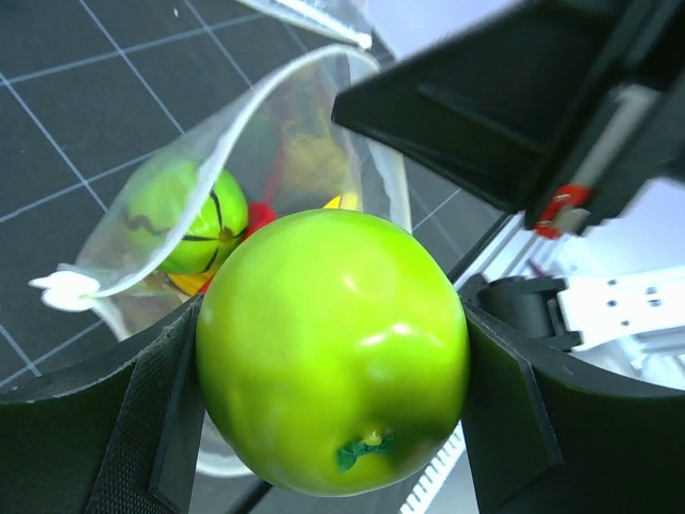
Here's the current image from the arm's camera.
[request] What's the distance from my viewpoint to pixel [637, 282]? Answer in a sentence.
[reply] The range from the camera to pixel [637, 282] is 33.9 cm.
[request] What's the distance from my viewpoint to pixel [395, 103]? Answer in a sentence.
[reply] The range from the camera to pixel [395, 103] is 15.4 cm.
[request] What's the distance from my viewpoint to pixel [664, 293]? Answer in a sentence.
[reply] The range from the camera to pixel [664, 293] is 33.1 cm.
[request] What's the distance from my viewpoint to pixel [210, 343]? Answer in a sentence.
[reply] The range from the camera to pixel [210, 343] is 10.1 cm.
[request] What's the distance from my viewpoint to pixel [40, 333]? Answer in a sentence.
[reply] The range from the camera to pixel [40, 333] is 30.9 cm.
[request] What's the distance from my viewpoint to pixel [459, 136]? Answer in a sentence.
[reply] The range from the camera to pixel [459, 136] is 14.7 cm.
